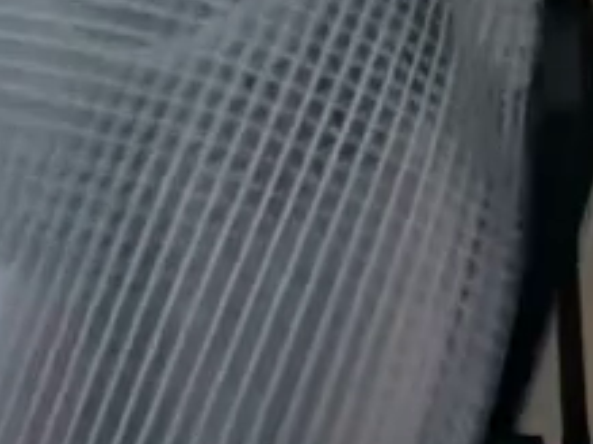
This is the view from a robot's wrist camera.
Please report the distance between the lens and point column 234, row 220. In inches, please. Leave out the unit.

5.6

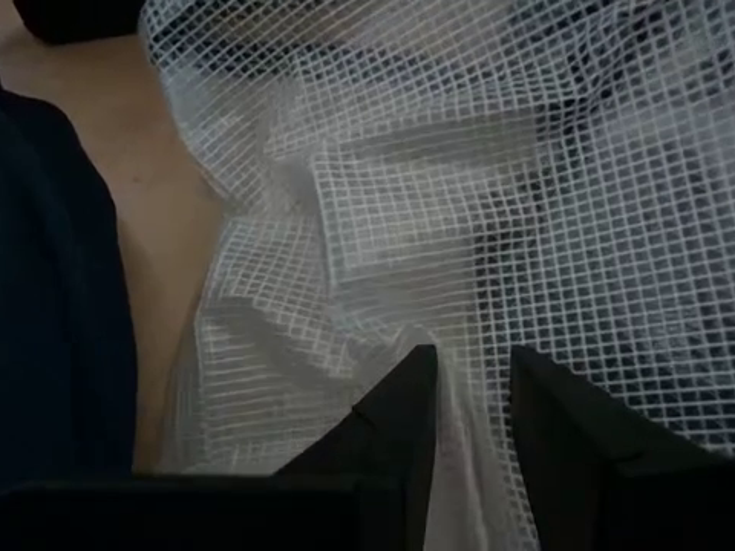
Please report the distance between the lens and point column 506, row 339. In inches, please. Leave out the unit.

5.1

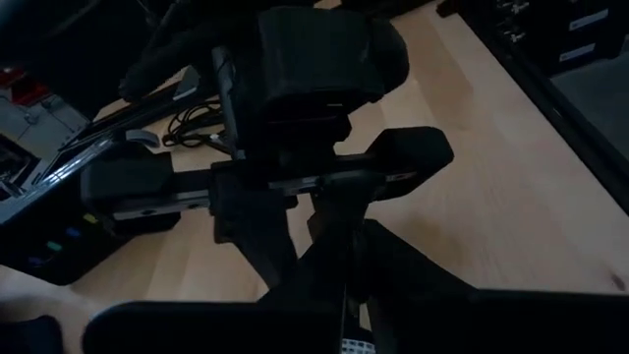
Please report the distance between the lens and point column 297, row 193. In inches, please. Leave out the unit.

6.8

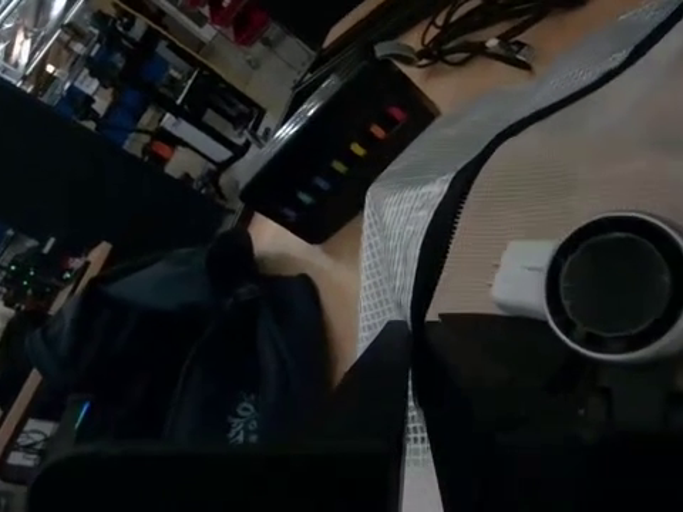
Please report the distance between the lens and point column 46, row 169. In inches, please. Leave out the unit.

121.7

